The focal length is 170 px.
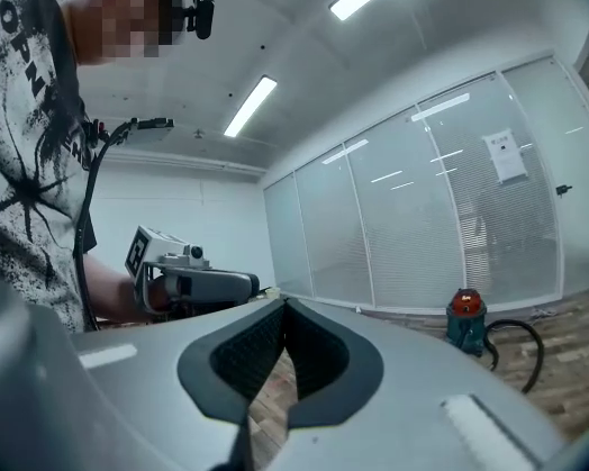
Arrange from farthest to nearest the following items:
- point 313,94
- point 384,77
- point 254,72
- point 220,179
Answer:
point 220,179 → point 313,94 → point 254,72 → point 384,77

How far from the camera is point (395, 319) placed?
5.691ft

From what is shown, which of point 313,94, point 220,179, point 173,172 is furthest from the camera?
point 220,179

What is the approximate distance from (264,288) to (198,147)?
3.287 m

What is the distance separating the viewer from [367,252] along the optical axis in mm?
2143

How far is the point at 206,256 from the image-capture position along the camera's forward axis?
2998 millimetres

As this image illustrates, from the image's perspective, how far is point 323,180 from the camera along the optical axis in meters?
2.535

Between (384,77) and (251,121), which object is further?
(251,121)

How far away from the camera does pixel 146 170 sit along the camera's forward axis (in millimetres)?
2400

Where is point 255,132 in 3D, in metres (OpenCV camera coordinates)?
(-0.847, -2.257, 3.268)

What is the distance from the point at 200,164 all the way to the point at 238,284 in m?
3.310

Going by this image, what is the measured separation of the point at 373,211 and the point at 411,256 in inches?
27.61

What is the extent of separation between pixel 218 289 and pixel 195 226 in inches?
130.15

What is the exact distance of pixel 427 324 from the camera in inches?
56.05

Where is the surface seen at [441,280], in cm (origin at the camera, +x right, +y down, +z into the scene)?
(157.1, 51.8, 151.0)

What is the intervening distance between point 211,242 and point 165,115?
8.813ft

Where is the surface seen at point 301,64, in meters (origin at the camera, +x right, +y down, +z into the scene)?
(0.135, -2.547, 1.829)

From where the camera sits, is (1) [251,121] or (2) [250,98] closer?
(2) [250,98]

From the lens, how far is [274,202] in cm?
350.8

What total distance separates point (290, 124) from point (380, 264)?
289.5 centimetres

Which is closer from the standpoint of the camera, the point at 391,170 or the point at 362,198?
the point at 391,170

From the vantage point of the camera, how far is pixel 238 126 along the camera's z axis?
211.2cm

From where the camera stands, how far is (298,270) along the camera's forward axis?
3150mm
